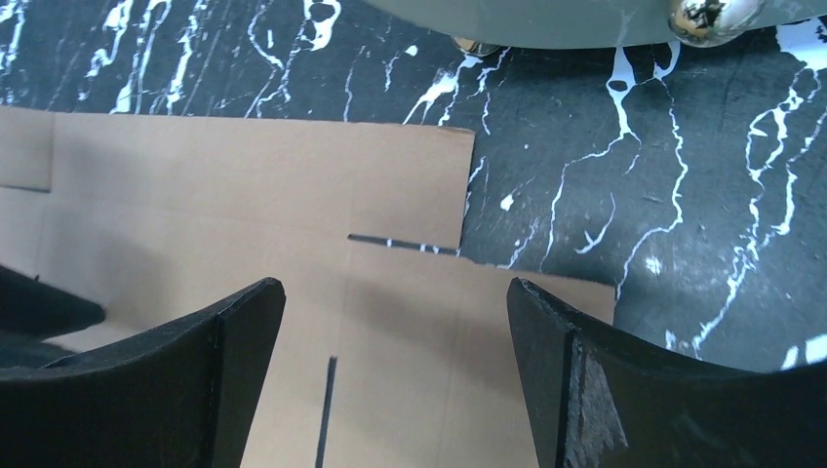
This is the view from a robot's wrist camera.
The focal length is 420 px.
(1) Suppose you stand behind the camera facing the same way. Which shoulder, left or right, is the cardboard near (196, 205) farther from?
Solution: Right.
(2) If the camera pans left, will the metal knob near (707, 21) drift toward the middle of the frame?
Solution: No.
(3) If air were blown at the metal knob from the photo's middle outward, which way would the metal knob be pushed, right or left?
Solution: Right.
